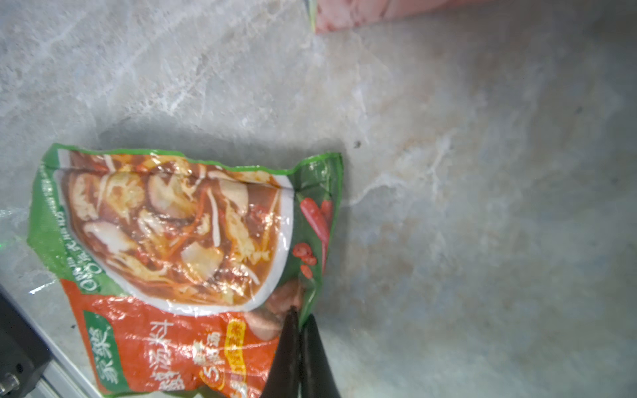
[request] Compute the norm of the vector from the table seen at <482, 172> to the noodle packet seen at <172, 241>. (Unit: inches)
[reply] Roughly 4.3 inches in a straight line.
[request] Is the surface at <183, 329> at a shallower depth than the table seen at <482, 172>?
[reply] No
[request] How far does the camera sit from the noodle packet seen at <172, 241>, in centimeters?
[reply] About 8.5 centimeters from the camera.
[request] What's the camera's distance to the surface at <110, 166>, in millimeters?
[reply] Somewhere near 86 millimeters.
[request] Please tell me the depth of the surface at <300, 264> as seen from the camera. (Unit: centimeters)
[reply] Roughly 8.1 centimeters from the viewpoint.
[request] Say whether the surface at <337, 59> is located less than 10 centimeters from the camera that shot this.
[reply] Yes
